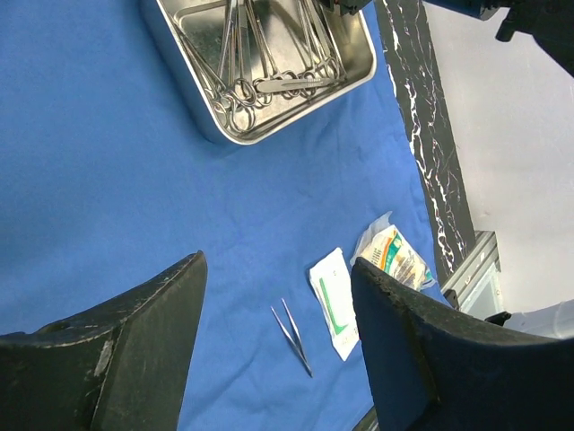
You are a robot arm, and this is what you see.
What's the along-axis gap between the gripper tips and the thin metal instrument at (296, 343)?
around 6.0 cm

What's the along-axis gap between the gripper tips and the cloth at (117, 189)?
around 10.9 cm

Which way is the cloth, left or right of the gripper jaws?
left

Before grasping the thin metal instrument at (296, 343), should you move the gripper right? Answer yes or no.
yes

